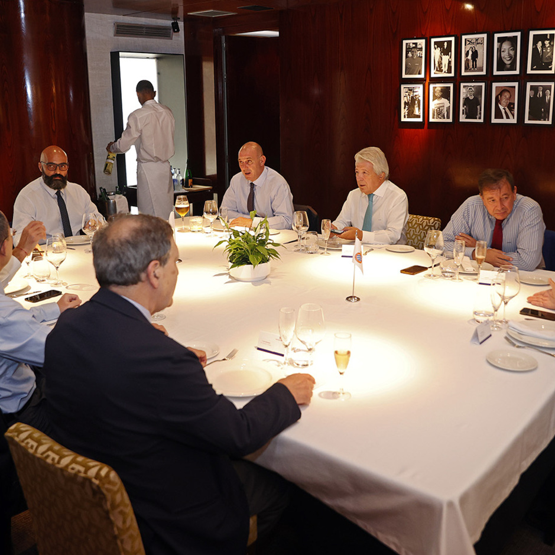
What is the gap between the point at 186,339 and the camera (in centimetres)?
226

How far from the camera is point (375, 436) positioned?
1.57m

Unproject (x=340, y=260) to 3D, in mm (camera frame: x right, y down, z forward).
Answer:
(367, -100, 3473)

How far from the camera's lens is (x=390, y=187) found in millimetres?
4359

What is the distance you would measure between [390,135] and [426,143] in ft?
1.44

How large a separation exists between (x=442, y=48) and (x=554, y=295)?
12.1ft

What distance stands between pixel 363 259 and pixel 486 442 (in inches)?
78.9

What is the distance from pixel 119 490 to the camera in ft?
4.31

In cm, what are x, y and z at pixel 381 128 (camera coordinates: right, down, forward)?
(107, -153, 614)

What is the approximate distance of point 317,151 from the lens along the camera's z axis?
688 centimetres

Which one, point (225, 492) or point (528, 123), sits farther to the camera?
point (528, 123)

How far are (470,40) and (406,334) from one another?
12.9 feet

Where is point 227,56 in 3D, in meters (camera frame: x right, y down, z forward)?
(-0.68, -3.04, 8.23)

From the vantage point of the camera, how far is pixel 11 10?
5.45 metres

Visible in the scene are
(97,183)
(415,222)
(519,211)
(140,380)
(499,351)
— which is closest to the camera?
(140,380)

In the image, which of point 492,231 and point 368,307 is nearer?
point 368,307

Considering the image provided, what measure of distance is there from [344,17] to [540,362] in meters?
5.11

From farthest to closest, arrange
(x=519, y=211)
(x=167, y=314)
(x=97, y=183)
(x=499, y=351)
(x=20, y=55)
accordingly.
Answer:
(x=97, y=183), (x=20, y=55), (x=519, y=211), (x=167, y=314), (x=499, y=351)

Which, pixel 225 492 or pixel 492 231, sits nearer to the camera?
pixel 225 492

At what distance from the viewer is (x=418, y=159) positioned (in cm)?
588

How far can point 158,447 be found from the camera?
1471mm

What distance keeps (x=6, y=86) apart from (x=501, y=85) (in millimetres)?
4485

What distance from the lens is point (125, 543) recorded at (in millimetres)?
1364
